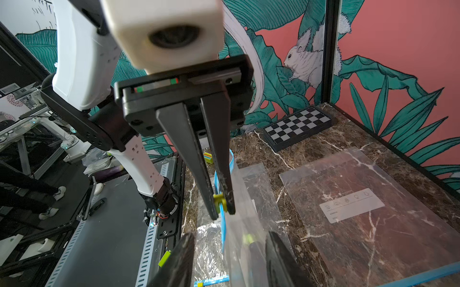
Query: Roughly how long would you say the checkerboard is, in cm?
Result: 24.6 centimeters
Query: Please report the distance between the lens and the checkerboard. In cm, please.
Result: 63.3 centimeters
